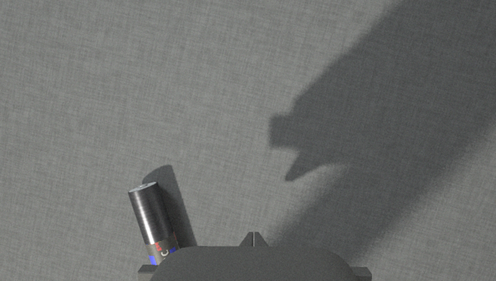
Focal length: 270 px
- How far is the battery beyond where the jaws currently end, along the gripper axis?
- 20 mm
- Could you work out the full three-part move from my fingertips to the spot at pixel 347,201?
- right by 68 mm, up by 8 mm, forward by 36 mm
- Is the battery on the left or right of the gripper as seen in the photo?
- left
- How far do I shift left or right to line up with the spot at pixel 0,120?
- left by 192 mm
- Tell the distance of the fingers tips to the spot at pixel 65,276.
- 164 mm
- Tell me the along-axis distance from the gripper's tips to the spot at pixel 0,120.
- 46 mm
